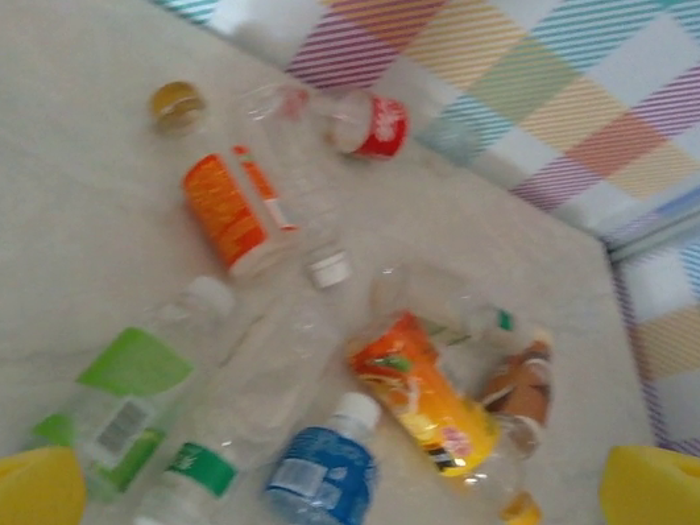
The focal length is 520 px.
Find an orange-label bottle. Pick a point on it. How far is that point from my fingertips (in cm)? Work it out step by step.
Where the fingertips would meet: at (340, 474), depth ~ 9.3 cm
Orange-label bottle: at (398, 363), depth ~ 38.2 cm
Ahead = object depth - fingertip depth = 38.2 - 9.3 = 28.9 cm
Right of the fingertips ~ 4.5 cm
Down from the fingertips ~ 2.7 cm
Distance = sqrt(ahead**2 + right**2 + down**2) = sqrt(28.9**2 + 4.5**2 + 2.7**2) = 29.4 cm
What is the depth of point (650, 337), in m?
0.763
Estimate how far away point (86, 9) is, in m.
0.419
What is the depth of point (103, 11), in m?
0.429
